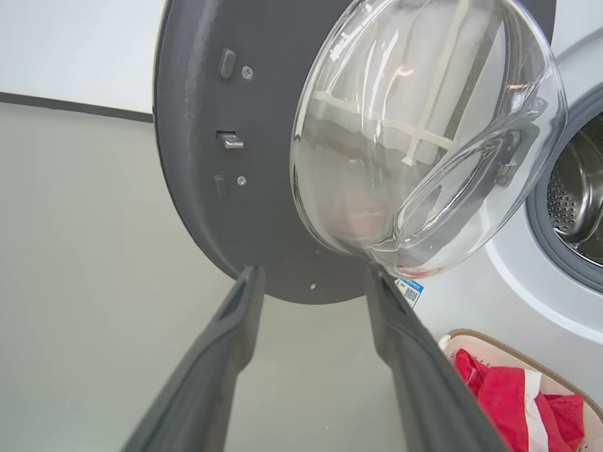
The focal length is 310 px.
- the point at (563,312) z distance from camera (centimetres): 47.1
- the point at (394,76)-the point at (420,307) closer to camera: point at (394,76)
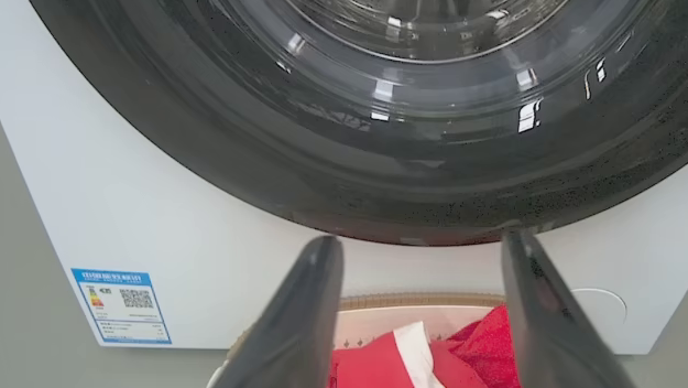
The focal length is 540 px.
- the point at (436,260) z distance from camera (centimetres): 47.3
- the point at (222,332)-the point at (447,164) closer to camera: point at (447,164)
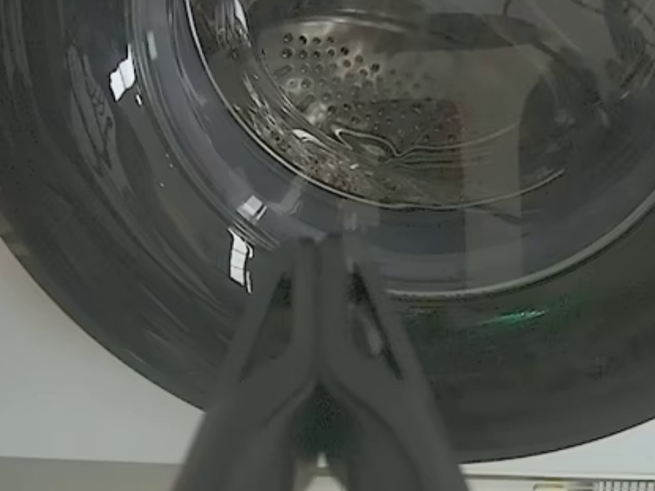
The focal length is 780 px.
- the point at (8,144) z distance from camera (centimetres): 37.7
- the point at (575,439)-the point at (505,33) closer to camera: point at (505,33)
